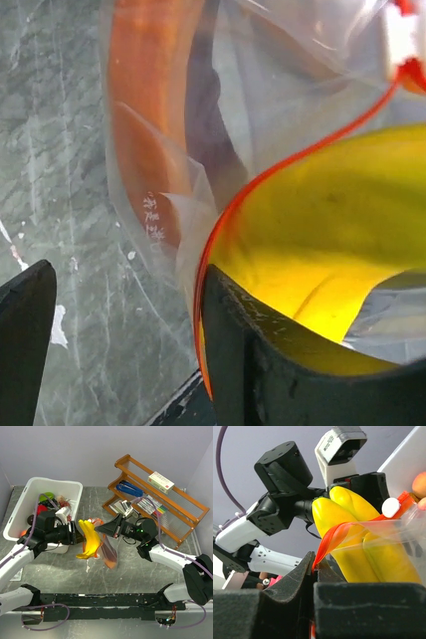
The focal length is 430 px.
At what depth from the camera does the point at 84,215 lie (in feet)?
1.052

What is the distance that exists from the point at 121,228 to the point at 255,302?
0.251 meters

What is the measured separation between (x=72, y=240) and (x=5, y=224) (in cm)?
5.2

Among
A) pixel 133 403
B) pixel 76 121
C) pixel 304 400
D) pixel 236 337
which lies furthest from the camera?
pixel 133 403

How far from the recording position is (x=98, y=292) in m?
0.329

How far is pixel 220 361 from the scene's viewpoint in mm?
104

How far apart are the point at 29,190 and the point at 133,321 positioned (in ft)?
0.458

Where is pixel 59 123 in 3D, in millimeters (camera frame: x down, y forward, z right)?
(-66, 307, -114)

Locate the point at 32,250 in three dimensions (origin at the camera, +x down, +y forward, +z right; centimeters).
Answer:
(2.7, 29.0, -12.9)

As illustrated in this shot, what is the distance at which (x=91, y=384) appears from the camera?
32.4 centimetres

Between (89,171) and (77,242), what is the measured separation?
0.182 feet

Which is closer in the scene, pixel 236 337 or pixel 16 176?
pixel 236 337

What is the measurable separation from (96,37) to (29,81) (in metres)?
0.070

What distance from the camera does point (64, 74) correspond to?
0.310 metres

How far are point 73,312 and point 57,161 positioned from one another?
0.114 m

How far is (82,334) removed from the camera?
1.045 feet

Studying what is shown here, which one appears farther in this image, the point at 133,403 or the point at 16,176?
the point at 133,403

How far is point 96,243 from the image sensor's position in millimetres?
329

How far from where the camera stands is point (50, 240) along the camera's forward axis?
30.0cm

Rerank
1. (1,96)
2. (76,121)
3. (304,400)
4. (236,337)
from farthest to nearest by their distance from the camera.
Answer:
(76,121), (1,96), (236,337), (304,400)

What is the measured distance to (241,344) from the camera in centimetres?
8.6

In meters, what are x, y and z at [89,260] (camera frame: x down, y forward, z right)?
(0.038, 0.323, -0.096)
